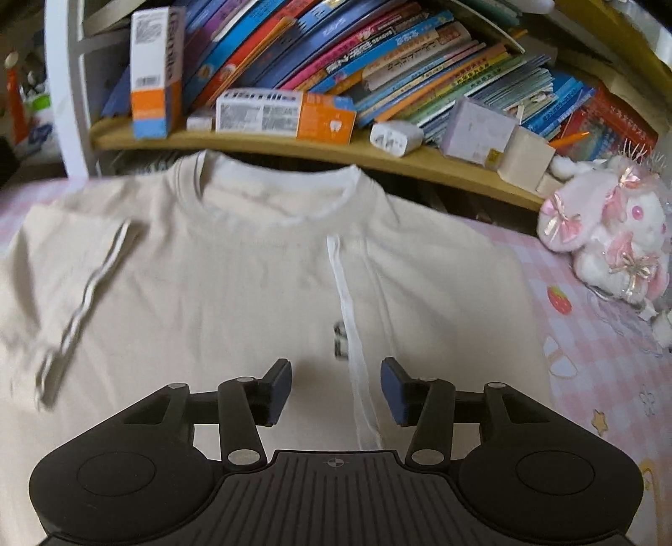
What is the depth value of the wooden shelf at pixel x=294, y=147?
Options: 0.294 m | 1.078 m | 0.453 m | 0.699 m
Answer: 0.294 m
Check which of the white charger at pixel x=395, y=137 and the cream T-shirt at pixel x=210, y=273 is farther from the camera.
Options: the white charger | the cream T-shirt
Answer: the white charger
depth from camera for the point at x=348, y=364
Options: 0.049 m | 0.093 m | 0.179 m
Answer: 0.179 m
The point at x=453, y=367 or the point at x=397, y=214: which one is farther away from the camera?
Options: the point at x=397, y=214 | the point at x=453, y=367
Answer: the point at x=397, y=214
Give me the depth of the point at x=138, y=86.
Options: 0.084 m | 0.217 m | 0.052 m | 0.135 m
Answer: 0.217 m
Could you work out the distance between the point at x=558, y=73 and the wooden shelf at pixel x=294, y=147?
Options: 0.728 m | 0.389 m
Answer: 0.389 m
